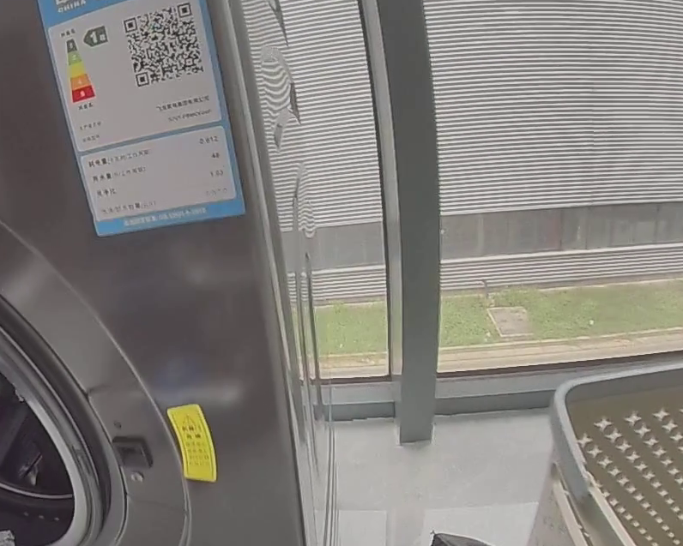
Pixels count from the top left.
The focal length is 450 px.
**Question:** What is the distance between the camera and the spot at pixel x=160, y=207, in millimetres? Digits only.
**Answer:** 172

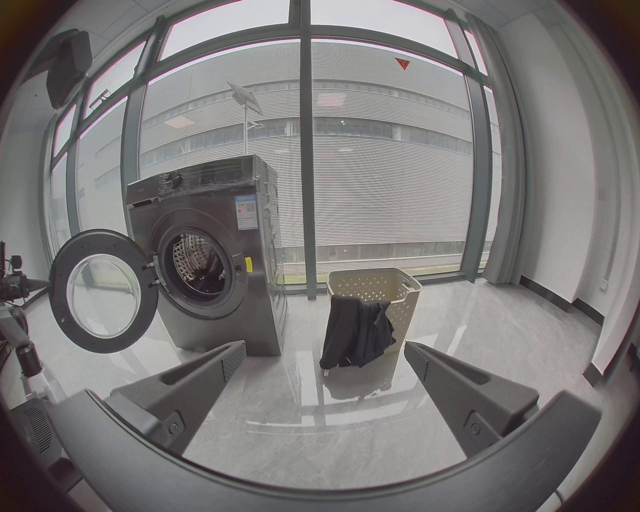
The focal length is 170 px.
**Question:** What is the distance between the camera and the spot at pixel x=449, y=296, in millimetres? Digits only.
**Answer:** 1146

